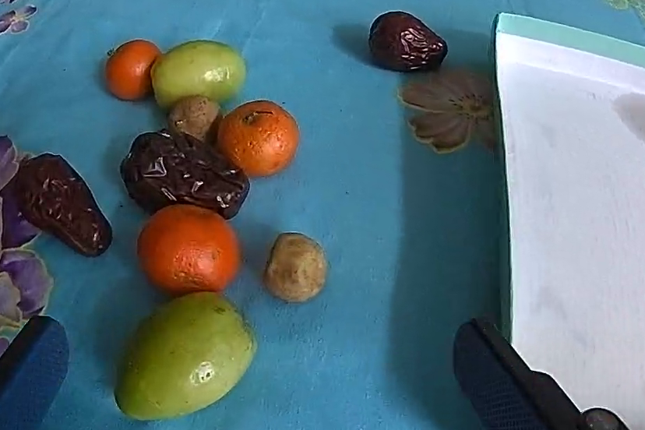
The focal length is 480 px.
Q: If you read the image row by row starting at the bottom edge, which of the green fruit at (191, 349) or the small tan fruit at (295, 271) comes up first?
A: the green fruit
Q: Swiping on a touchscreen showing this image from the green fruit at (191, 349) straight over to the small tan fruit at (295, 271), would the swipe go right or left?
A: right
